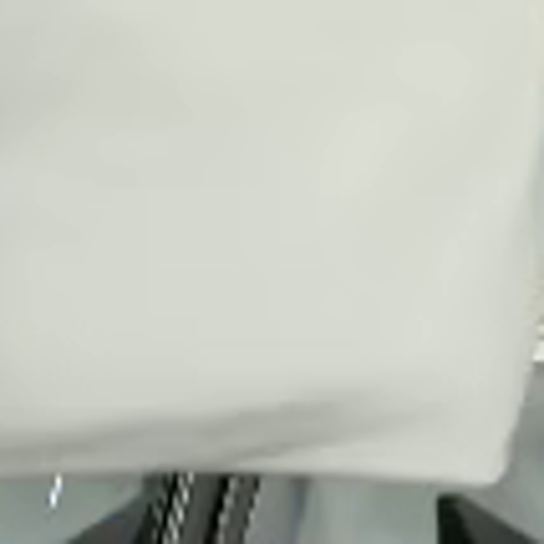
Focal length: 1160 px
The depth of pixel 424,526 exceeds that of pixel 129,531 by 21.8 cm.
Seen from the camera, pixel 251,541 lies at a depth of 38.6 cm.
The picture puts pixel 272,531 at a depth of 38.5 cm.
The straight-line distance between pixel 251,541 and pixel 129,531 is 22.0 cm.
